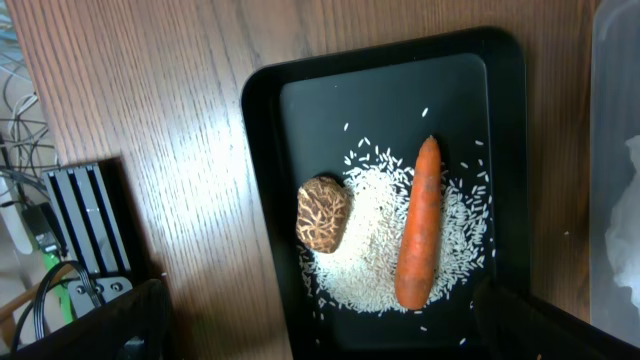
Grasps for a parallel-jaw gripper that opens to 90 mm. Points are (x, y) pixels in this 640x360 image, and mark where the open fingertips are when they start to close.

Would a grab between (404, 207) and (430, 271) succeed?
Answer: No

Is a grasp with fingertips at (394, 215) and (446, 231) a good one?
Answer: Yes

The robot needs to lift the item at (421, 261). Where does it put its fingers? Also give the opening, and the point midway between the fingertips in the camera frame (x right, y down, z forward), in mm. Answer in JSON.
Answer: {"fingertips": [[390, 217], [451, 227]], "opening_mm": 48, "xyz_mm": [78, 33, 258]}

